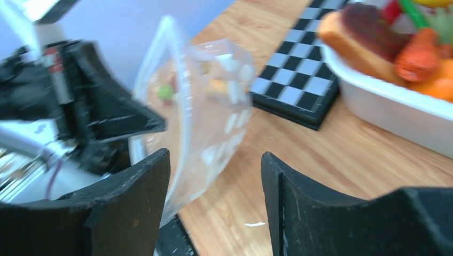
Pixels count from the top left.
For alignment with the white tub at (406,112), would you move the gripper left or right?
=> Compared with the jaws, the white tub at (406,112) is off to the right.
